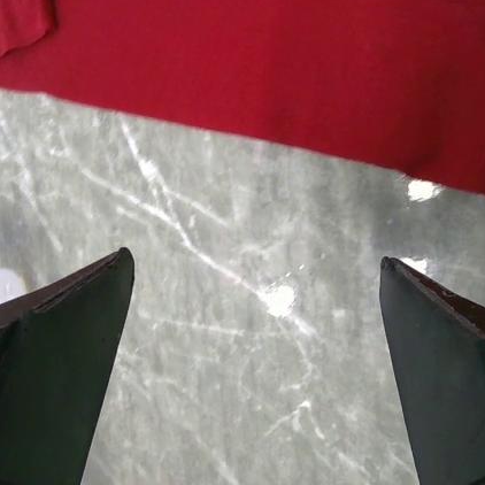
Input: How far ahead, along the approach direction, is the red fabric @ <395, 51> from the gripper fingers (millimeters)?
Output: It's 127mm.
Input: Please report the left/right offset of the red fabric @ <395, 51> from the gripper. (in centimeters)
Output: From here, 6.7cm to the right.
